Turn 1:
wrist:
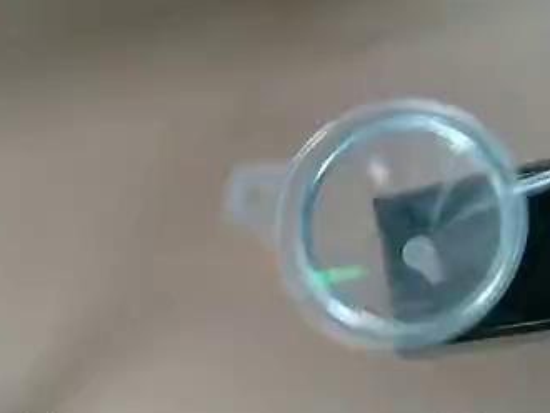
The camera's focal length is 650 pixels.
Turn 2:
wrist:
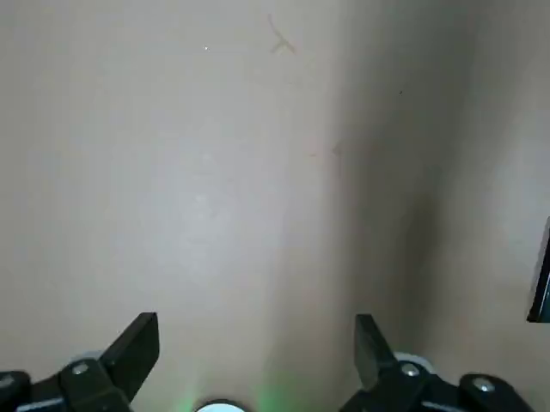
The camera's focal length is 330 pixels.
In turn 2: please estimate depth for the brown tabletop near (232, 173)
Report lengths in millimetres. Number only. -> 592
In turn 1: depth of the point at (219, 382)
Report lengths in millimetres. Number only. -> 599
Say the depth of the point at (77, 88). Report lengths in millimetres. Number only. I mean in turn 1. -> 712
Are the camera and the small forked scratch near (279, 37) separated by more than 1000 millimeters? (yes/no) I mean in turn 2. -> no
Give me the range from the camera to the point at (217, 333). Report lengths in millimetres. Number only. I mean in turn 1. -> 607
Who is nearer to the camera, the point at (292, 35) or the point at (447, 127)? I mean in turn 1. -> point at (447, 127)
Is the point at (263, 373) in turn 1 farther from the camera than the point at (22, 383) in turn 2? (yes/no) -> yes
